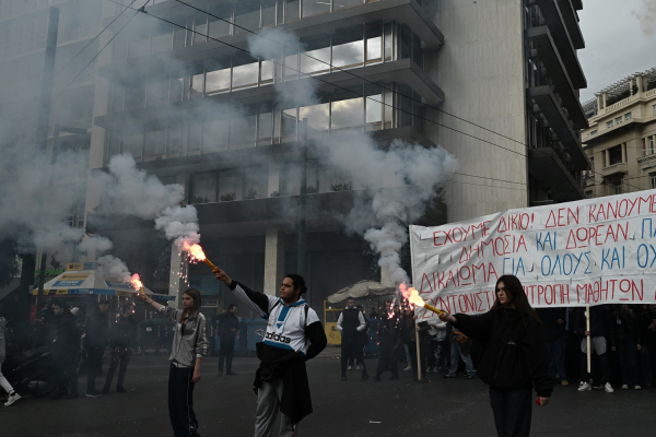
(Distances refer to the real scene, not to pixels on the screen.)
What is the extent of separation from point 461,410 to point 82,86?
1574 cm

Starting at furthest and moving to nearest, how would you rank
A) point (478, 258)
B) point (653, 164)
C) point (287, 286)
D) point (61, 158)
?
point (653, 164)
point (61, 158)
point (478, 258)
point (287, 286)

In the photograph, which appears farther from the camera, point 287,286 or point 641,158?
point 641,158

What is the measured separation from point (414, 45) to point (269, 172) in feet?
25.6

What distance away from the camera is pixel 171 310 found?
19.8ft

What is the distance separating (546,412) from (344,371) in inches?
196

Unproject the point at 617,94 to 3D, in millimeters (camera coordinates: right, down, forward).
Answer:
(21402, -9184, 41969)

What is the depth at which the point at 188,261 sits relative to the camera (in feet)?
83.4

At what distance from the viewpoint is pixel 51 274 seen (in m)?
29.3

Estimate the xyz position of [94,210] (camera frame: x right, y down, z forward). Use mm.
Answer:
(-8406, -295, 20422)

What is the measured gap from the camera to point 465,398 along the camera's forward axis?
8.48 metres

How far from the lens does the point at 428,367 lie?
1323 centimetres

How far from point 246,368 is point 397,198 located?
23.4ft

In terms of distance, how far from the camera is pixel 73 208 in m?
17.6

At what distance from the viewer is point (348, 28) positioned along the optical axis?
70.5ft

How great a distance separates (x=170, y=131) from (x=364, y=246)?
9.32 metres

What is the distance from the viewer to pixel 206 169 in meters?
23.4

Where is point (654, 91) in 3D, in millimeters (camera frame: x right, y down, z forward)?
(21168, -8261, 36781)

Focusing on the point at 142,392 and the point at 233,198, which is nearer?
the point at 142,392

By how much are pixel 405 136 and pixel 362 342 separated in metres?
9.64

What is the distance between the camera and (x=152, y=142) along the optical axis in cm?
2297

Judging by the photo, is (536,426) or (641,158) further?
(641,158)

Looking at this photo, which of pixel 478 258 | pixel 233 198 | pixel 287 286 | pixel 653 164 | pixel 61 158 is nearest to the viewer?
pixel 287 286
